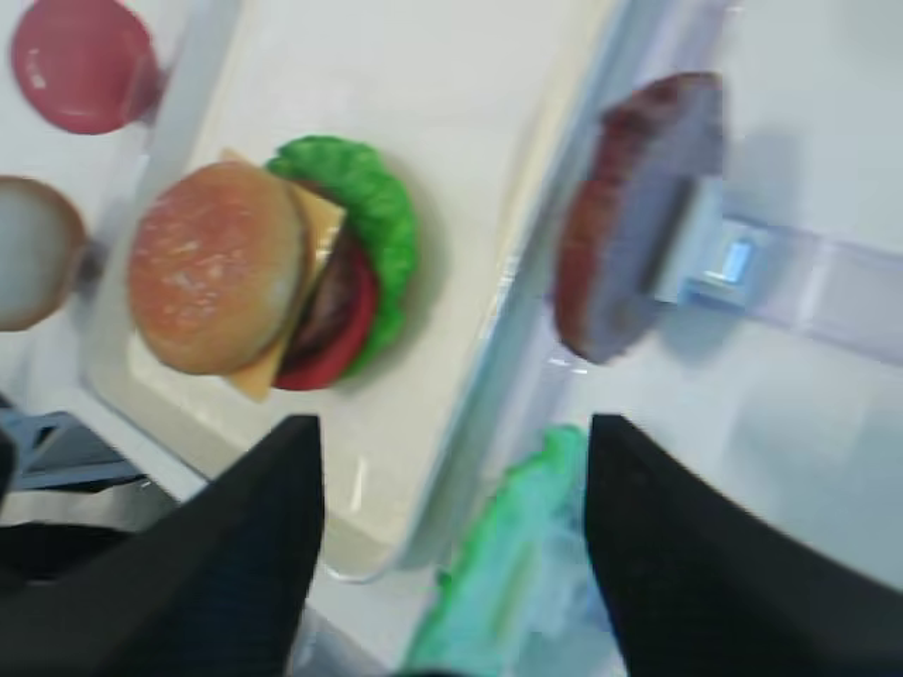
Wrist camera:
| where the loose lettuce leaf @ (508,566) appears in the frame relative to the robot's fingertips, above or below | Below. |
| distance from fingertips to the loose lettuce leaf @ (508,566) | 11 cm. |
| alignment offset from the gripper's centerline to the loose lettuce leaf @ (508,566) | Right: 2 cm and down: 8 cm. |
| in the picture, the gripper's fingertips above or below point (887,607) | Above. |
